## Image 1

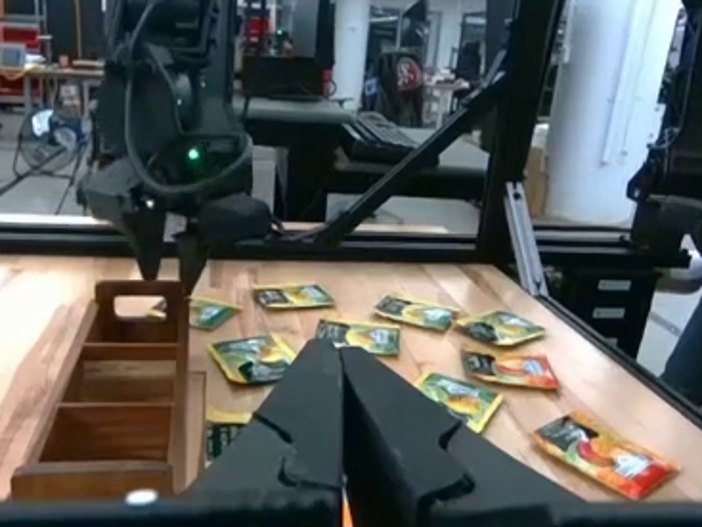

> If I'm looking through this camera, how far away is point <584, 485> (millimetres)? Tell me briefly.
Looks like 397 mm.
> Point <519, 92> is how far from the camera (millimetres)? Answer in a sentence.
I'd estimate 706 mm.
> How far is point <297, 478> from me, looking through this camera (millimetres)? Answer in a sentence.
Point <297, 478> sits about 62 mm away.
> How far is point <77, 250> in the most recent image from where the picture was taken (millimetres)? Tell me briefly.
Roughly 666 mm.
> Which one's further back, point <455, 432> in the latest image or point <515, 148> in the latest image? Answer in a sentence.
Point <515, 148> in the latest image is more distant.
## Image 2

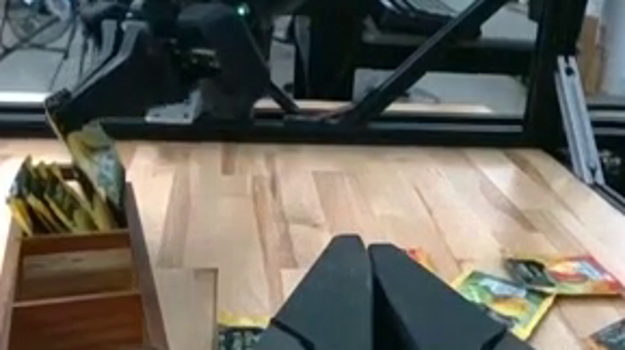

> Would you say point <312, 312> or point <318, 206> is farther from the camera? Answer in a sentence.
I think point <318, 206>.
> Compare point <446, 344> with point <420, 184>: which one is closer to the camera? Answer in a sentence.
Point <446, 344> is closest.
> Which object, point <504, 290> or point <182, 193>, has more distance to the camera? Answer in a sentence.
The farther one is point <182, 193>.
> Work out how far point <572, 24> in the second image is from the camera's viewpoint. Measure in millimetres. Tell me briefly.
Roughly 698 mm from the viewpoint.
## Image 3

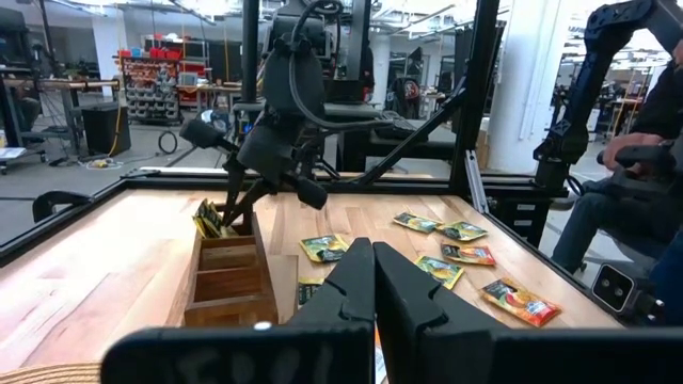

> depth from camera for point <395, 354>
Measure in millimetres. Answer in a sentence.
It's about 75 mm away.
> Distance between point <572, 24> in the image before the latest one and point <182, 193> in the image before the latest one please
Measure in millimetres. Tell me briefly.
421 mm
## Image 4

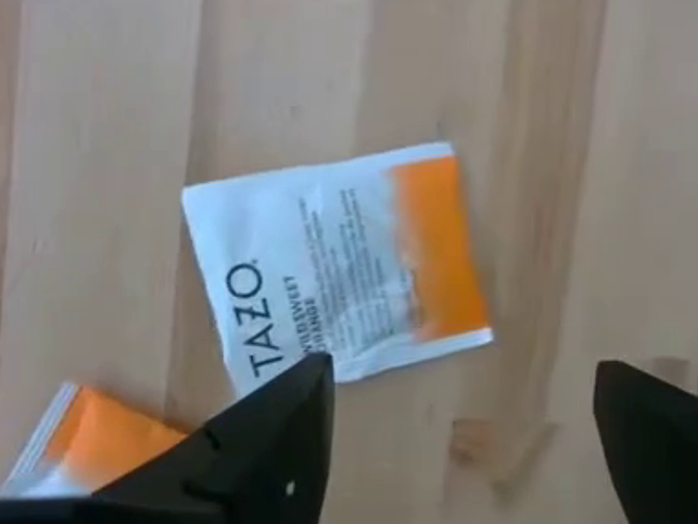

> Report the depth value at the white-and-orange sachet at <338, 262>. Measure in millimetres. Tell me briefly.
About 189 mm.
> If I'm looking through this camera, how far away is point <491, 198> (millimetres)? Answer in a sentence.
That's 196 mm.
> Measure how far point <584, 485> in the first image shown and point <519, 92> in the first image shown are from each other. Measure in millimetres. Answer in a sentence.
That's roughly 451 mm.
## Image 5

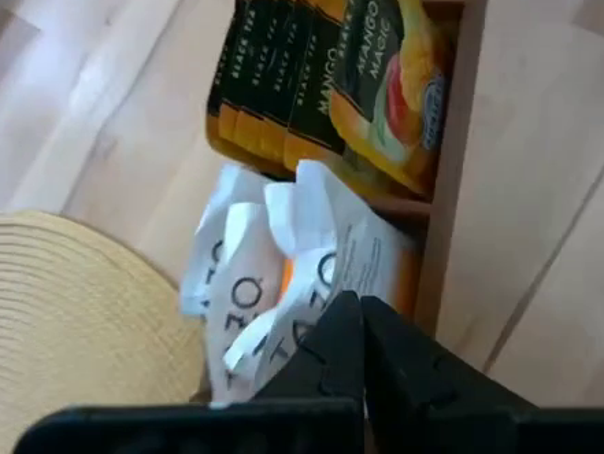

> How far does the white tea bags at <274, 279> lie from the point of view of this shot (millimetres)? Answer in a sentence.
I'd estimate 138 mm.
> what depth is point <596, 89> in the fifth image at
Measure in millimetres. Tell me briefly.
Maybe 181 mm.
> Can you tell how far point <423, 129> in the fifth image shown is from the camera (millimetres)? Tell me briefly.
Maybe 160 mm.
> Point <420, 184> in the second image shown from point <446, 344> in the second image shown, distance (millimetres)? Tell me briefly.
Estimated: 555 mm.
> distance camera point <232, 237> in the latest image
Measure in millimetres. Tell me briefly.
About 141 mm from the camera.
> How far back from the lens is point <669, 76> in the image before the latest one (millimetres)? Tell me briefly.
202 mm or so.
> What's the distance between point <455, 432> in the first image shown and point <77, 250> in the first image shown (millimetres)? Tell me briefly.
Best guess: 674 mm.
